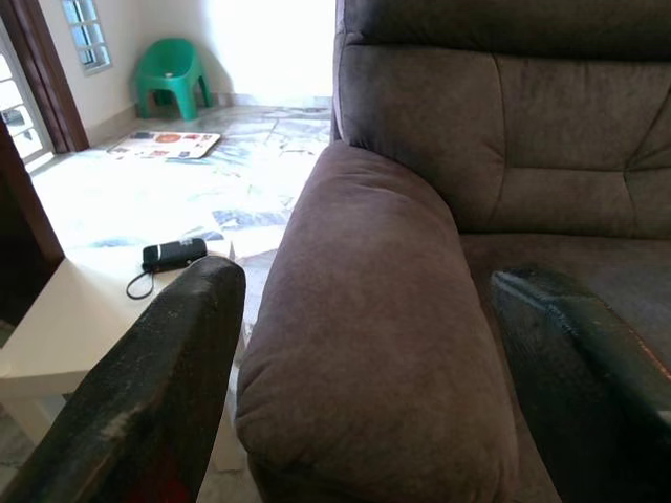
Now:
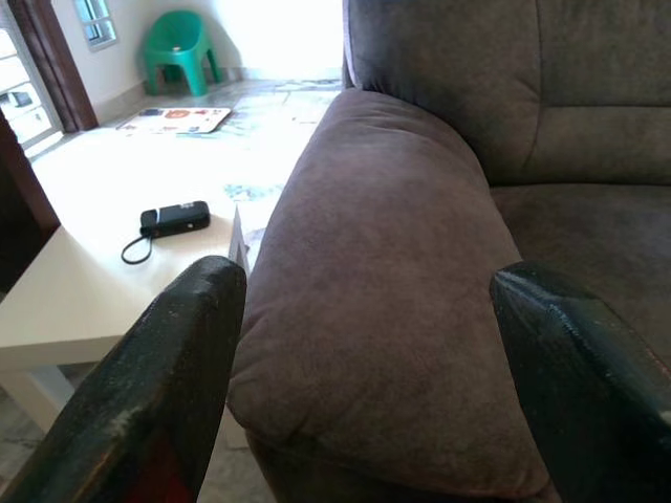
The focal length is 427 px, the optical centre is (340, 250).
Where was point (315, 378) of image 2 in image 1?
[312, 418]
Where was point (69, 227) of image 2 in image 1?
[73, 259]
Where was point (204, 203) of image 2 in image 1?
[202, 241]
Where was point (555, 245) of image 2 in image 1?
hidden
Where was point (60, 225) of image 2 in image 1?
[64, 257]
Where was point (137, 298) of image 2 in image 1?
hidden
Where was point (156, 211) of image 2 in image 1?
[157, 247]
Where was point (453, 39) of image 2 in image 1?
[429, 108]
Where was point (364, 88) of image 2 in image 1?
[351, 144]
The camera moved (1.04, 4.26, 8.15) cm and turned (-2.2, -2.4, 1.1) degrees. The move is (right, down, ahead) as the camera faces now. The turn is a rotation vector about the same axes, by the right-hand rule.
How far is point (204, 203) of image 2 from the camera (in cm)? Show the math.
Same point in image 1: (202, 241)
Lens distortion: small
Without the rotation = (202, 241) rotated by (2.2, 2.4, -1.1) degrees = (221, 227)
Parallax in y = 227 - 203 = 24 px
Pixels from centre = 227 - 250 = -23 px
Depth = (focal length · move down - pixels from centre · move ahead) / parallax = (427 · 4.26 - (-23) · 8.15) / 24 = (1819.02 - (-187.45)) / 24 = 2006.47 / 24 = 83.6 cm
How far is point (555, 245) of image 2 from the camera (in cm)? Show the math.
Same point in image 1: hidden, so can't triangulate
Estimated depth ≈ 55.8 cm
